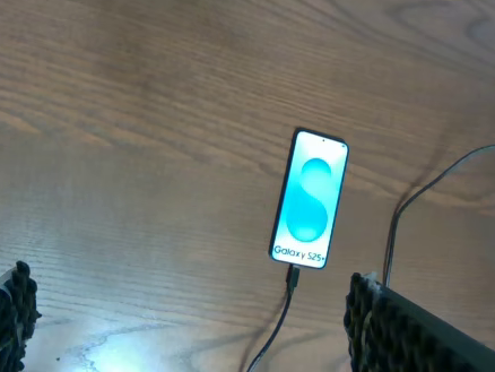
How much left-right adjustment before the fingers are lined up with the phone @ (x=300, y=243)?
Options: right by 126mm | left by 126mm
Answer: right by 126mm
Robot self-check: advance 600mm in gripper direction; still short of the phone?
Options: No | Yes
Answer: No
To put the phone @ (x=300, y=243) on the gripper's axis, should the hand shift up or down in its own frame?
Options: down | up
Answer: down
